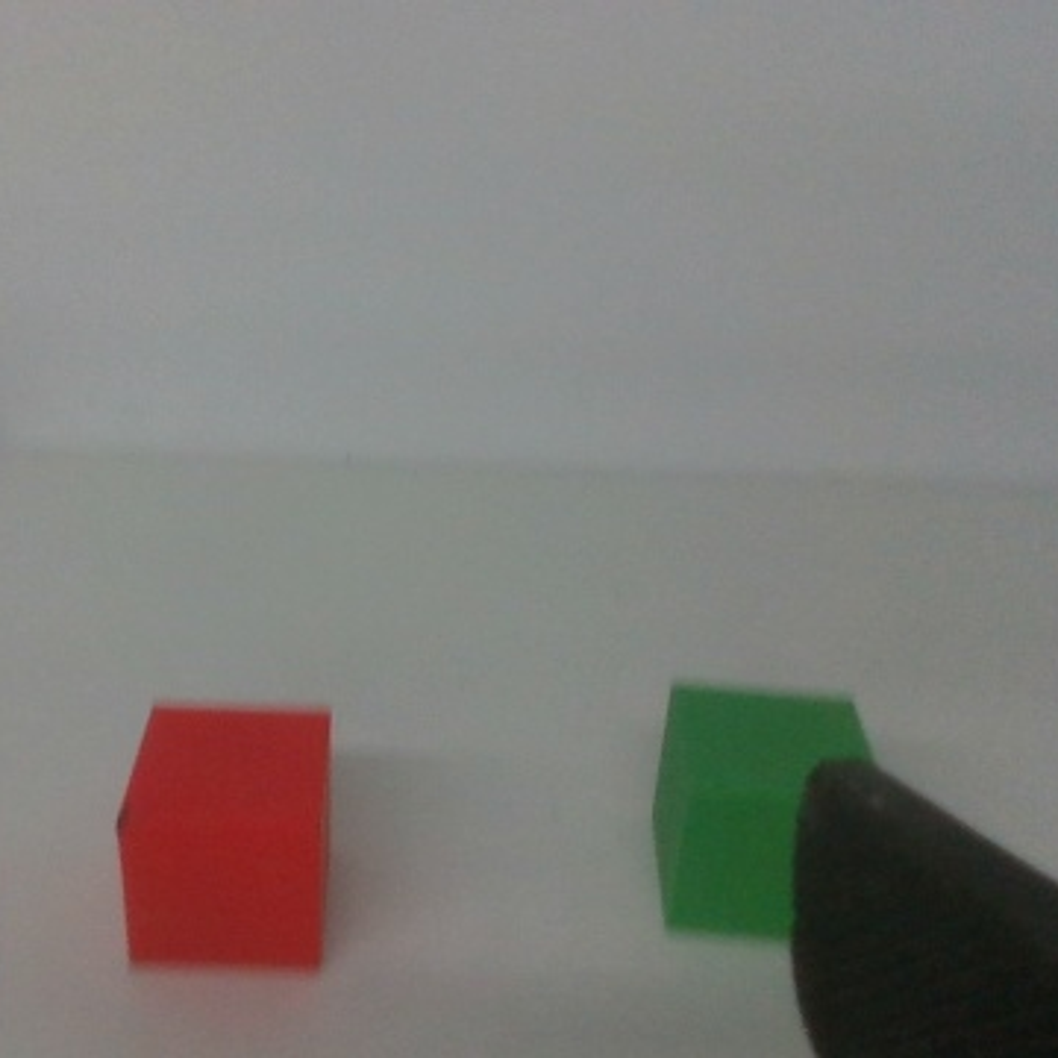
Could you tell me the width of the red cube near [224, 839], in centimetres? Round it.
5 centimetres.
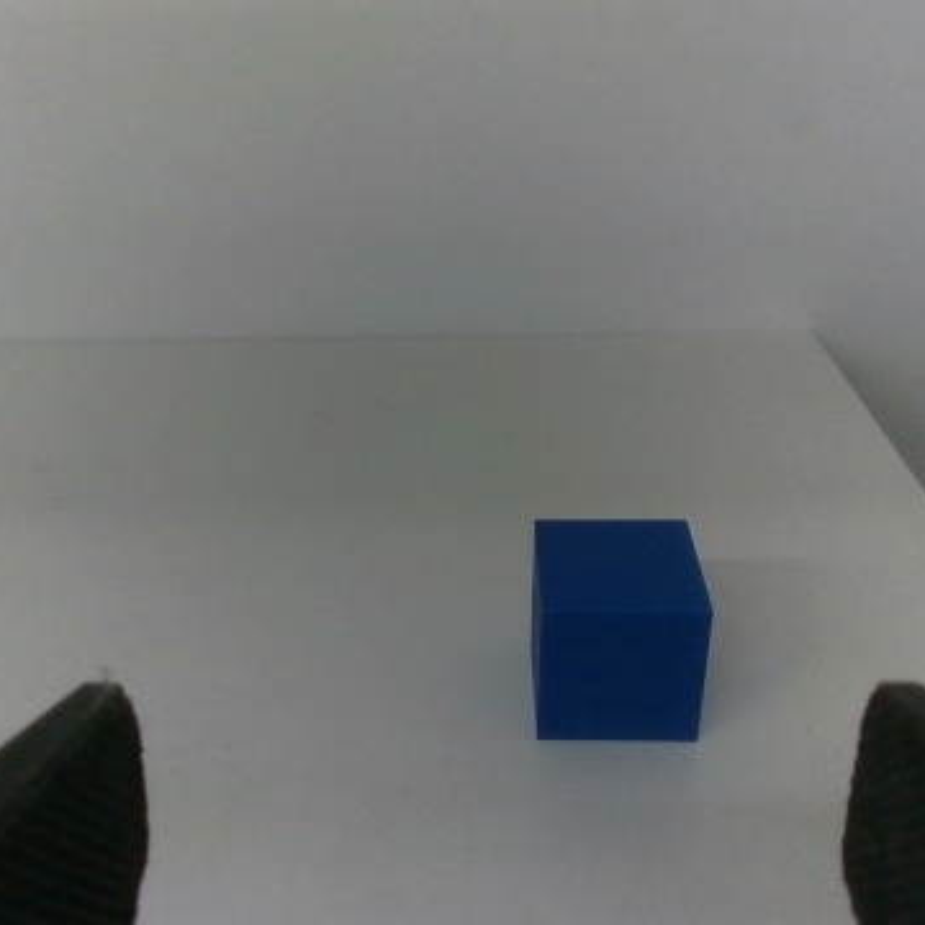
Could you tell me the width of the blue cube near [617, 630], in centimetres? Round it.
5 centimetres.
